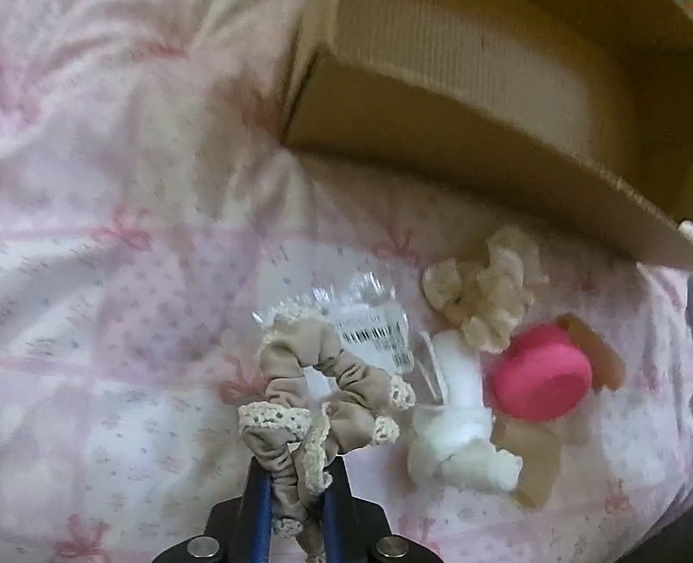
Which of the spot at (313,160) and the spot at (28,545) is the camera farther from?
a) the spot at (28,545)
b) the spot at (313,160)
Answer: b)
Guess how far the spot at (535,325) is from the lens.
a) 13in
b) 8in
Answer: b)
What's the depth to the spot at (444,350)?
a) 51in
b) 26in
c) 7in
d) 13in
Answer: c)
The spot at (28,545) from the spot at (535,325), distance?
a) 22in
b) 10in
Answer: b)
